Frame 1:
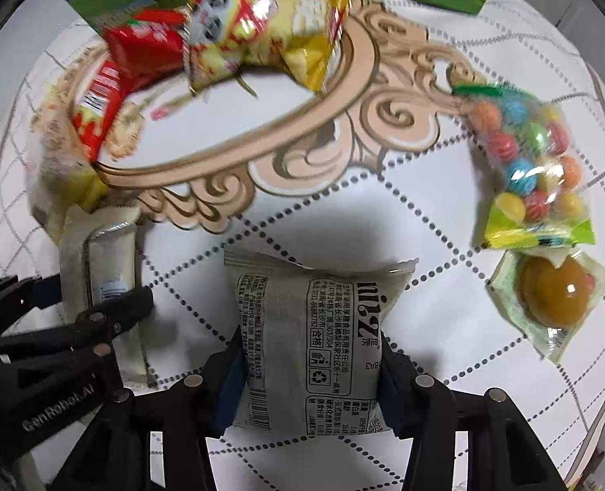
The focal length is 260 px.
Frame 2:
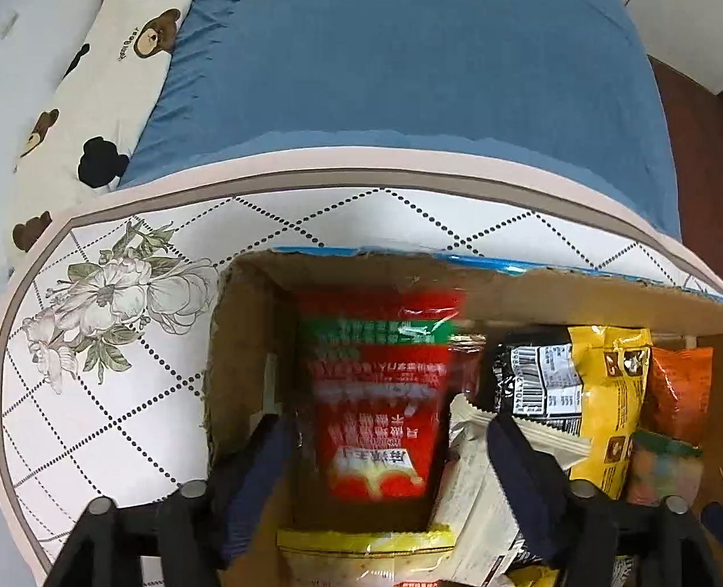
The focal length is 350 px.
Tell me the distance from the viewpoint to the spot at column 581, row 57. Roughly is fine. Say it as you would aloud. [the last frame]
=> Fifty-three centimetres.
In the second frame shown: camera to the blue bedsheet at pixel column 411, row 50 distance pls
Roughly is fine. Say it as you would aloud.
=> Fifty-six centimetres.
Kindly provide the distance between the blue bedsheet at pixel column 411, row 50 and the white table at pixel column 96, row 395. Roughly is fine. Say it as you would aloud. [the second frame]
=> Seventy-one centimetres.
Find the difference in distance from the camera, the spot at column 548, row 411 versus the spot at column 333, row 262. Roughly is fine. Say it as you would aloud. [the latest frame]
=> Six centimetres.
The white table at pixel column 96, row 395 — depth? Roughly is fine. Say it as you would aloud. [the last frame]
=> Seventeen centimetres.
